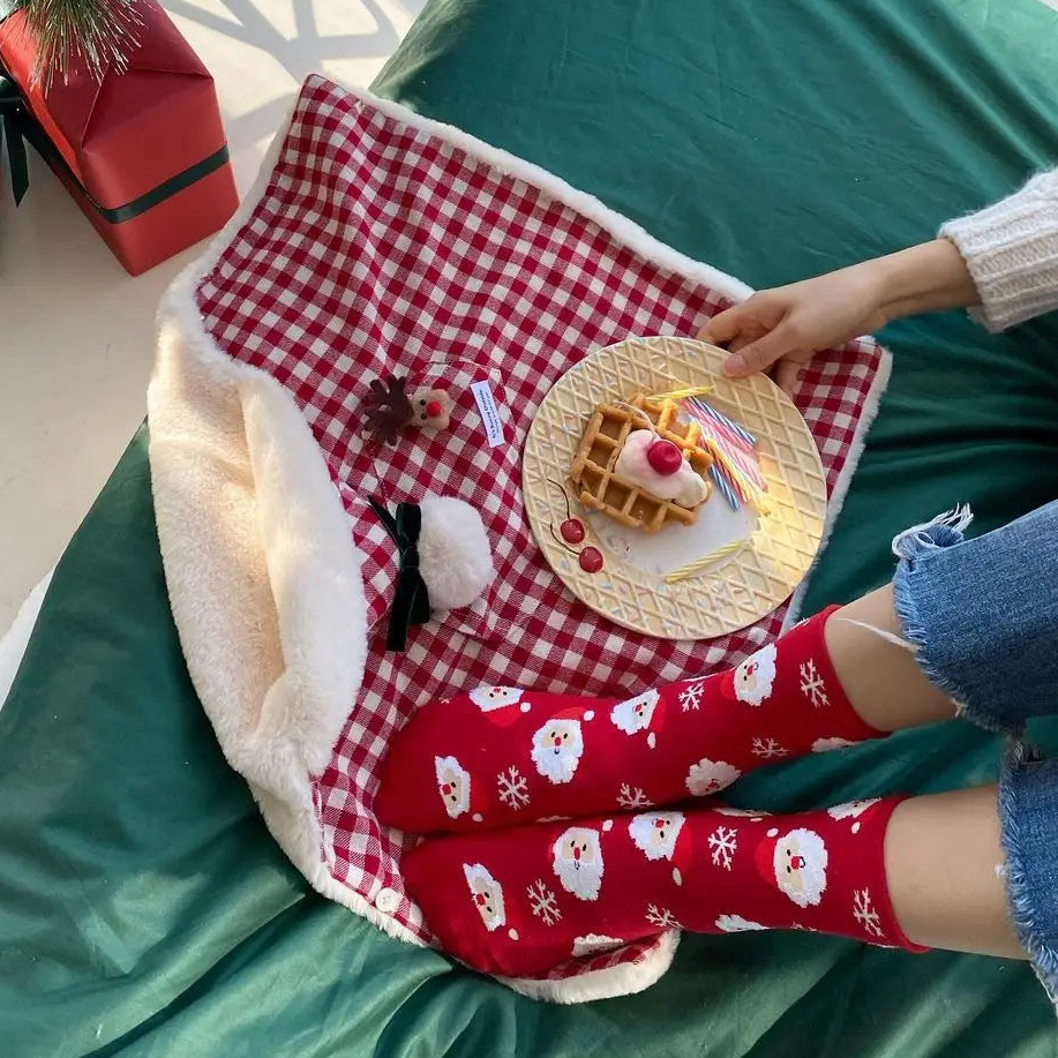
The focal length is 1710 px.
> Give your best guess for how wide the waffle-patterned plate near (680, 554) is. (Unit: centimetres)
About 20.8 centimetres
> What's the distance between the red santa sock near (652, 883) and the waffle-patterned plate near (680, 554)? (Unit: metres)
About 0.223 metres
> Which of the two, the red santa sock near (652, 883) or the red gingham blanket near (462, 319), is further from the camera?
The red gingham blanket
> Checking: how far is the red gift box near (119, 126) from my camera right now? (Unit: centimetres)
About 126.6 centimetres
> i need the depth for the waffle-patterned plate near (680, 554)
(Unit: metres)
About 1.126 metres
